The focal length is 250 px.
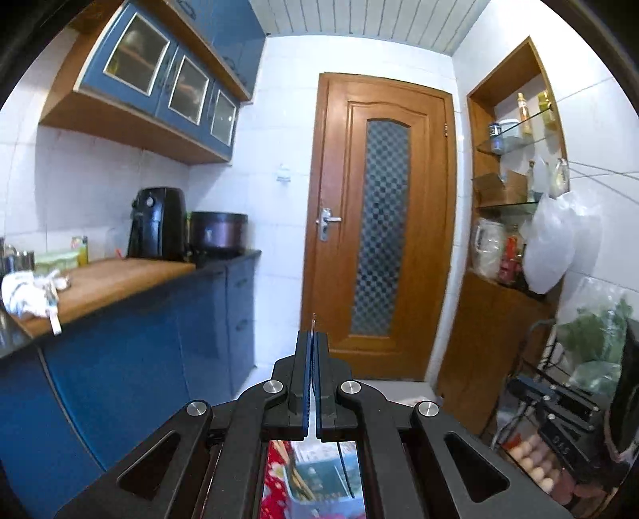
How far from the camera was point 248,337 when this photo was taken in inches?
55.05

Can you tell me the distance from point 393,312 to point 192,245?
1.182m

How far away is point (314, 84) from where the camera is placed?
120.0cm

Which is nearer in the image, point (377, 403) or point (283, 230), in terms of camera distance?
point (377, 403)

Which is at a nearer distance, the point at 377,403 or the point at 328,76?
the point at 377,403

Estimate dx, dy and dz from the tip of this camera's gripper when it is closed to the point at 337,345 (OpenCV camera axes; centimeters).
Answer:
(13.9, 40.3, 133.3)

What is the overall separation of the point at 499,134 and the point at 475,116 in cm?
22.1

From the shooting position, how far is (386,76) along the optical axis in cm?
113.9

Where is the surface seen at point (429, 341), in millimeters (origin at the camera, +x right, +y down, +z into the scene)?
(735, 432, 1418)

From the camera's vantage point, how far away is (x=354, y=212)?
131.6 centimetres

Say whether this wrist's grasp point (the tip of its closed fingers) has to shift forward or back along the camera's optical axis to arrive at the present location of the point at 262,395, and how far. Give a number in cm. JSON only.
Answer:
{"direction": "back", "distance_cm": 5.6}

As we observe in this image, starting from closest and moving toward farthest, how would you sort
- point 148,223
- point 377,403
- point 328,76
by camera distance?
point 377,403 → point 148,223 → point 328,76

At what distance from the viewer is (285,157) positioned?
51.46 inches

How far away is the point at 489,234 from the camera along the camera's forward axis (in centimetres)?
101.2

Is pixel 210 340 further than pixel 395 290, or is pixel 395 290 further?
pixel 395 290

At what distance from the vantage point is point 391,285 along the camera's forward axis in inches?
54.54

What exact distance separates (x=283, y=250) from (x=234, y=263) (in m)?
0.393

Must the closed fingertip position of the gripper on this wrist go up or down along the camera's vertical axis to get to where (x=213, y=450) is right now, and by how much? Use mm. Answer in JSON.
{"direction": "down", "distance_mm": 21}

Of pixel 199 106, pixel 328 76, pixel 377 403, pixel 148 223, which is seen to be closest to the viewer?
pixel 377 403

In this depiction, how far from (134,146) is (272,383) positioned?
1.287 metres

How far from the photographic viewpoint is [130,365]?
44.9 cm

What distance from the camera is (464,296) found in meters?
1.173

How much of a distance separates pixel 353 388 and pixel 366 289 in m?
1.352

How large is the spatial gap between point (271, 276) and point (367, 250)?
577 millimetres

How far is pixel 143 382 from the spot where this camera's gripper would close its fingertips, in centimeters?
63.6

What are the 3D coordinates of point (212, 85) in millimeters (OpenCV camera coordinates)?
(-509, -939, 888)

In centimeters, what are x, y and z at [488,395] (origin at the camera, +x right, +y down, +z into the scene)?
(75.6, 53.0, 77.9)
